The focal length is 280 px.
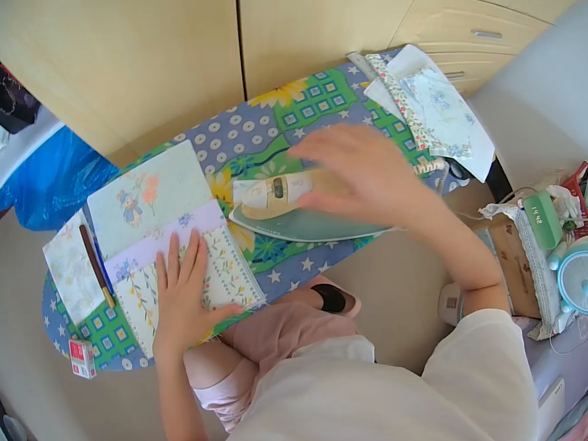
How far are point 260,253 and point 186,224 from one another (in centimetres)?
11.7

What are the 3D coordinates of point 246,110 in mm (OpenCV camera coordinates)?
(-80, -181, 425)

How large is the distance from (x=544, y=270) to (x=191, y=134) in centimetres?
88.2

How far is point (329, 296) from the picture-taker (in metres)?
0.74

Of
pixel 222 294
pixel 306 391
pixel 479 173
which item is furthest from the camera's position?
pixel 479 173

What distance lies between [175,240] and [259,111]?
23.8cm

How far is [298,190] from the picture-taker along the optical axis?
0.963ft

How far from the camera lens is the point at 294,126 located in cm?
42.1

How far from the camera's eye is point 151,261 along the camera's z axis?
364 mm

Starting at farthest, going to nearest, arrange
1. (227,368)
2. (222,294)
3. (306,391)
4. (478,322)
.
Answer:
(227,368) → (222,294) → (306,391) → (478,322)

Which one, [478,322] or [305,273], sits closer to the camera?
[478,322]

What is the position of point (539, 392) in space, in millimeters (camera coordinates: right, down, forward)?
(666, 469, 419)

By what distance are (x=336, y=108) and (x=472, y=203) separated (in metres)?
1.86

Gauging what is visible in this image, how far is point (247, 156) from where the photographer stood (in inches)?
16.02

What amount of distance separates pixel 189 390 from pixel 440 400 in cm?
32.3

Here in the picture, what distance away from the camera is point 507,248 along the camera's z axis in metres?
0.67

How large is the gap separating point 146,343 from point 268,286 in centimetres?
20.6

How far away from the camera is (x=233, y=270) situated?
37.7 cm

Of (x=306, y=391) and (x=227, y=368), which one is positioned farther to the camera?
(x=227, y=368)

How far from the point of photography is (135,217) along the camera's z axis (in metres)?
0.37

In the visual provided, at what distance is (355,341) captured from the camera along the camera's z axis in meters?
0.49

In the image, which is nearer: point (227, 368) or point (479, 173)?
point (479, 173)

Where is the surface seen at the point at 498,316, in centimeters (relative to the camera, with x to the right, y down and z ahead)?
(22.1, 10.2, 22.8)
